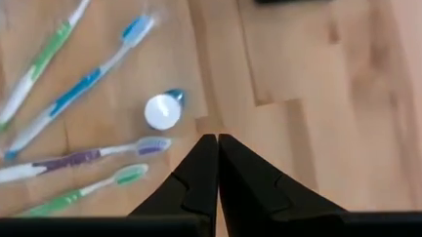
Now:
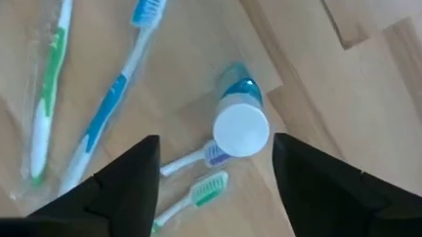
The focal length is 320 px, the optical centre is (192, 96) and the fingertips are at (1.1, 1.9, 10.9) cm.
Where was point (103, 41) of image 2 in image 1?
[95, 42]
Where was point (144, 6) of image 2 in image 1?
[132, 29]
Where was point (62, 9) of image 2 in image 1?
[75, 11]
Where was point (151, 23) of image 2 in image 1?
[133, 42]
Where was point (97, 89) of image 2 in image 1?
[77, 73]
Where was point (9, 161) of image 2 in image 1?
out of view
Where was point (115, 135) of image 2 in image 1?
[76, 113]
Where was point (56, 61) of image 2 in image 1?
[56, 43]
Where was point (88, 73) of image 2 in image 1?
[75, 60]
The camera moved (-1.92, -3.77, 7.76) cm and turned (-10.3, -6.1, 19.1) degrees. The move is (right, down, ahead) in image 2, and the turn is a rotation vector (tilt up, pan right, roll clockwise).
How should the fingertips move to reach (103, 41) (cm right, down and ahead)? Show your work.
In image 1: (95, 42)
Lens distortion: small
With the camera's turn undone = (95, 42) rotated by (10.3, 6.1, -19.1) degrees = (106, 14)
Shift in y = 14 - 41 = -27 px
Pixels from centre = 14 - 96 = -82 px
Depth = (focal length × move down - pixels from centre × move ahead) / shift = (320 × (-3.77) - (-82) × 7.76) / (-27) = (-1206.4 - (-636.32)) / (-27) = -570.08 / (-27) = 21.1 cm
Right of the camera = (x - centre x) × depth / focal length = (103 - 192) × 21.1 / 320 = -5.9 cm
Down from the camera = (y - centre y) × depth / focal length = (41 - 96) × 21.1 / 320 = -3.6 cm
Offset = (right, down, depth) - fingertips = (-5.9, -3.6, 21.1) - (1.1, 1.9, 10.9) = (-7.0, -5.5, 10.2) cm
Between the fingers? no
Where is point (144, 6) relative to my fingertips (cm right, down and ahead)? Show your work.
In image 1: (132, 29)
Lens distortion: small
With the camera's turn undone = (132, 29) rotated by (10.3, 6.1, -19.1) degrees = (135, -12)
Shift in y = -12 - 6 = -18 px
Pixels from centre = -12 - 96 = -108 px
Depth = (focal length × move down - pixels from centre × move ahead) / shift = (320 × (-3.77) - (-108) × 7.76) / (-18) = (-1206.4 - (-838.08)) / (-18) = -368.32 / (-18) = 20.5 cm
Right of the camera = (x - centre x) × depth / focal length = (144 - 192) × 20.5 / 320 = -3.1 cm
Down from the camera = (y - centre y) × depth / focal length = (6 - 96) × 20.5 / 320 = -5.8 cm
Offset = (right, down, depth) - fingertips = (-3.1, -5.8, 20.5) - (1.1, 1.9, 10.9) = (-4.2, -7.7, 9.6) cm
Between the fingers? no
